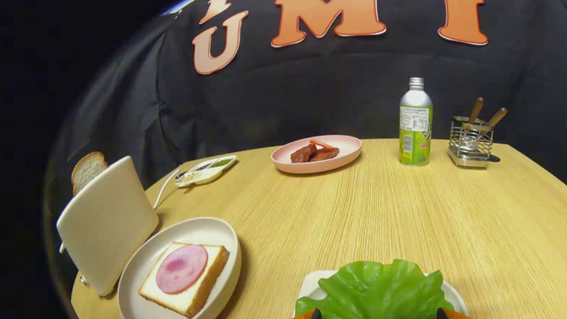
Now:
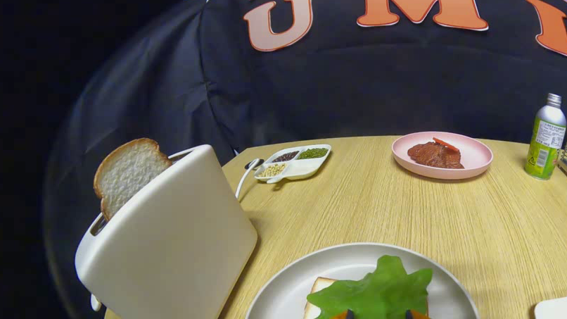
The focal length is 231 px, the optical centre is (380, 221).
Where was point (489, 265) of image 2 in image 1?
[295, 238]
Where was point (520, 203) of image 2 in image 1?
[369, 187]
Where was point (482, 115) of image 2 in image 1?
[381, 116]
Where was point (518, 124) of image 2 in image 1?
hidden
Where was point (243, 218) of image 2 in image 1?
[150, 212]
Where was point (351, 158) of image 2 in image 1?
[249, 165]
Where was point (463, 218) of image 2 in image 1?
[299, 203]
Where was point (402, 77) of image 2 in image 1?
[307, 89]
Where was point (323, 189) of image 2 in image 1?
[214, 190]
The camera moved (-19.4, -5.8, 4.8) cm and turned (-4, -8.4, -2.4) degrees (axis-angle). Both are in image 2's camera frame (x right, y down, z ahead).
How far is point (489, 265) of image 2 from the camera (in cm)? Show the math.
Match in image 1: (295, 238)
Lens distortion: too large to triangulate
Depth ≈ 24.3 cm
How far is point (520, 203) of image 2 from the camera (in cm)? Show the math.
Match in image 1: (369, 187)
Lens distortion: too large to triangulate
Depth ≈ 33.4 cm
